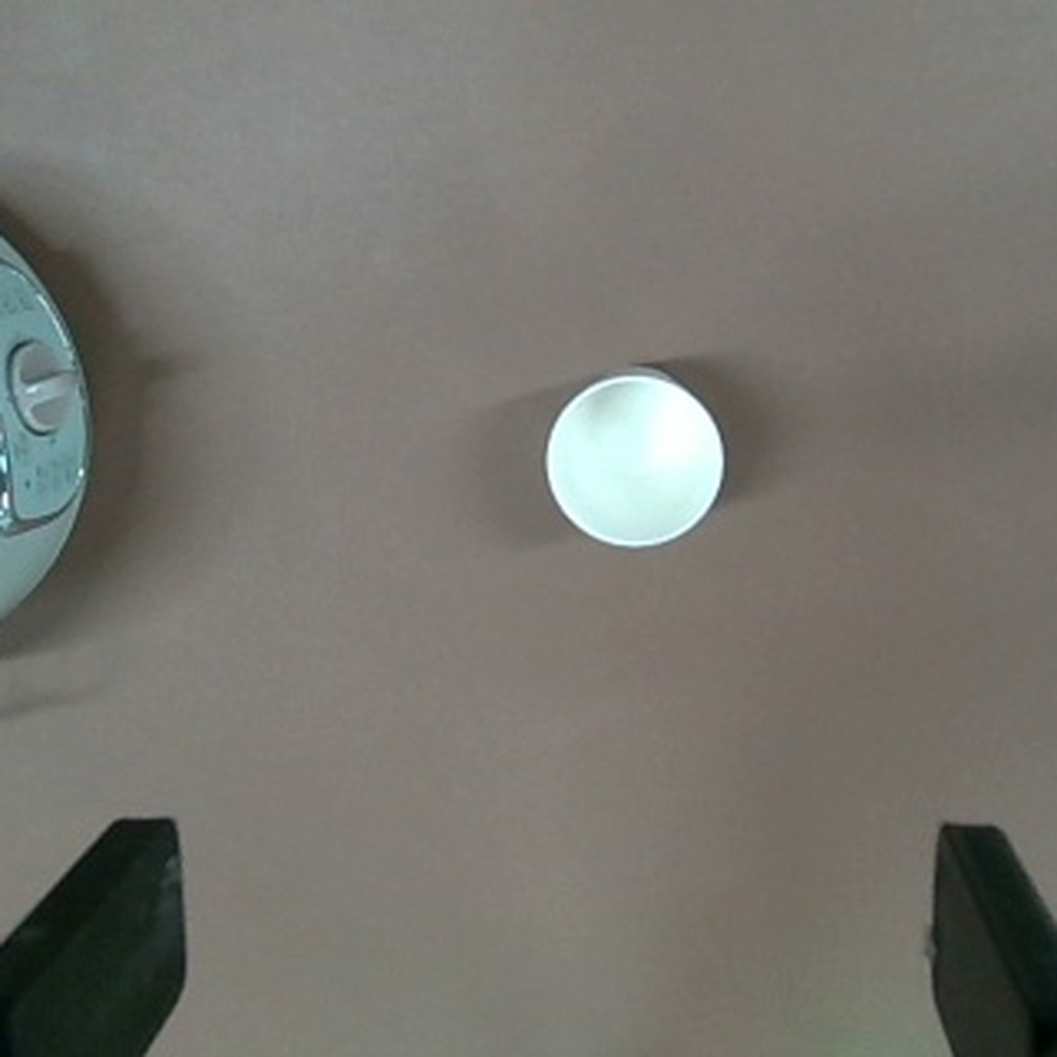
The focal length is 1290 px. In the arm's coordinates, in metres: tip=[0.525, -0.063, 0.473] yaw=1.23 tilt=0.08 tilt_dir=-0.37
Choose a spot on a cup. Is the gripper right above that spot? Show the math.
Cup: at (639, 444)
Where the gripper would land: (617, 392)
Offset right in the picture ~ 0.009 m
Offset up in the picture ~ -0.022 m
Picture right, in the arm's axes = (cos(yaw), sin(yaw)) = (cos(1.23), sin(1.23)) = (0.334, 0.942)
Picture up, in the arm's axes = (-sin(yaw), cos(yaw)) = (-0.942, 0.334)
Move = offset right * picture right + offset up * picture up = 0.009 * (0.334, 0.942) + (-0.022) * (-0.942, 0.334) = (0.024, 0.001) m
Target = tip + move = (0.525, -0.063) + (0.024, 0.001) = (0.549, -0.062) m
Distance to move = sqrt(0.024**2 + 0.001**2) = 0.024 m
Lined up (within 0.02 m)? 0.024 >= 0.02, so no
